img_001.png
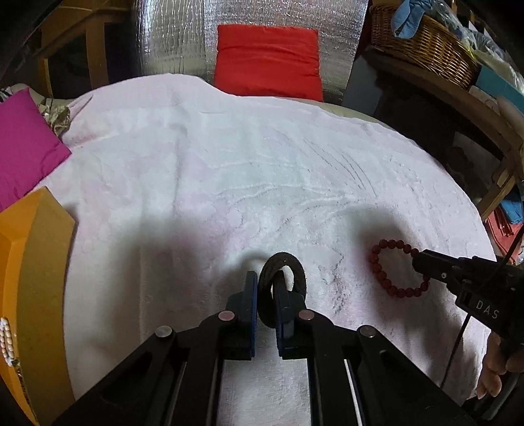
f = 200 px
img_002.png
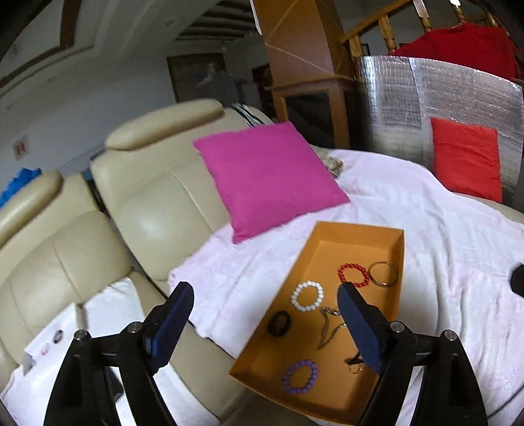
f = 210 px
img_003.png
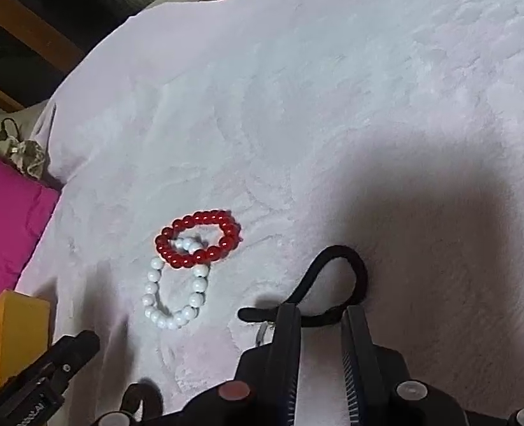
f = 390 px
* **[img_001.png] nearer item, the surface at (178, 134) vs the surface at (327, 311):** the surface at (327, 311)
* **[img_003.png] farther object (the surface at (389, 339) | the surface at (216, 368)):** the surface at (216, 368)
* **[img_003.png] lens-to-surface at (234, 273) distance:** 9.3 inches
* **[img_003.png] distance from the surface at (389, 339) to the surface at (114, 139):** 21.3 inches
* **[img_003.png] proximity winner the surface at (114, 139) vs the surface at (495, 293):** the surface at (495, 293)
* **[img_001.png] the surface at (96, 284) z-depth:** 5.2 inches
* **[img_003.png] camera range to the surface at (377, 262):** 7.0 inches
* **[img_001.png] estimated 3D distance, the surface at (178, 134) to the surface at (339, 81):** 33.9 inches
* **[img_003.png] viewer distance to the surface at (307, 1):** 13.6 inches
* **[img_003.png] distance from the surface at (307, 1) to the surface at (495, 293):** 12.9 inches
